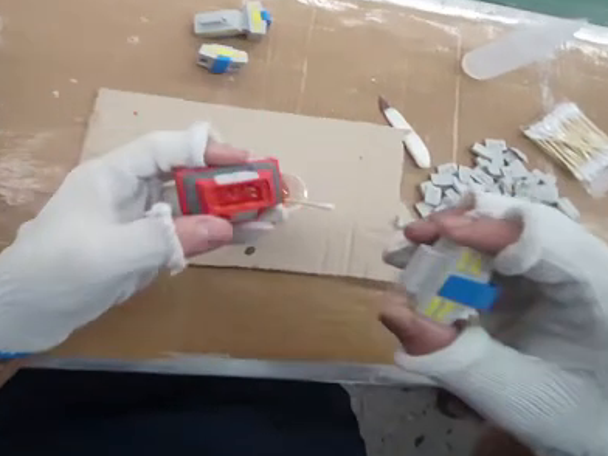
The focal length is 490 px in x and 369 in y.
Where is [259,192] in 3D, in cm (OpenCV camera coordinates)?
(-2.0, -2.1, 21.4)

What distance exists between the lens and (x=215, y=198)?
8.12 inches

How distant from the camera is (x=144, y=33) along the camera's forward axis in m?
0.322

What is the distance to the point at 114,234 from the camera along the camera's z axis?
0.620 ft

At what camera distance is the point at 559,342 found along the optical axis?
0.188 m

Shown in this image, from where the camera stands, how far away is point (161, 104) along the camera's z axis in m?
0.329

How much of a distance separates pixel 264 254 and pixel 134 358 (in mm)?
122

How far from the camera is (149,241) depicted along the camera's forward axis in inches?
7.29

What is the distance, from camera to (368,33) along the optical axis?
387 mm

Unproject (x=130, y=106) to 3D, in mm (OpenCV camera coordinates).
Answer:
(-125, -113, 321)

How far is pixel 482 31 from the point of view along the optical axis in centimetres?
42.7

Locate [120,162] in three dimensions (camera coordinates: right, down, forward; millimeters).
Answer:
(-83, -38, 207)

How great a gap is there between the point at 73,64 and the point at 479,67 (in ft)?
1.123

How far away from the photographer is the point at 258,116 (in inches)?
14.00
